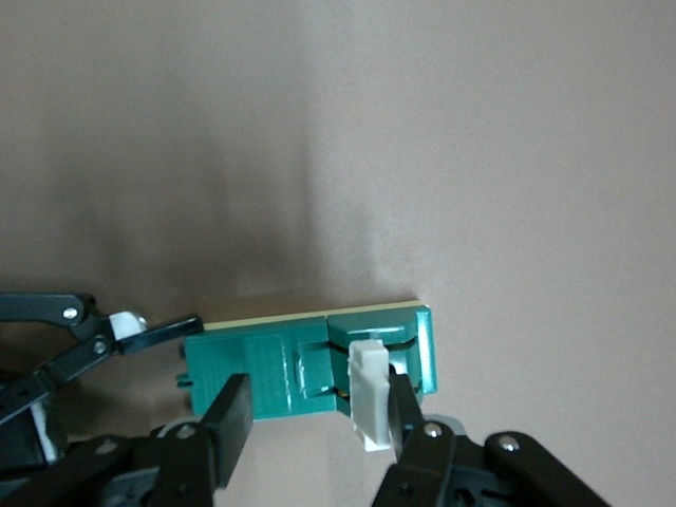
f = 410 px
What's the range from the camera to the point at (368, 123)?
0.218 meters
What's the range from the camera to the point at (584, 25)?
0.224 meters
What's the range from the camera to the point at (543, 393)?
0.236 meters
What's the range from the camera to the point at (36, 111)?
0.203 meters
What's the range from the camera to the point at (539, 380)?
0.235 meters
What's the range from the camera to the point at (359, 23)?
0.214 meters
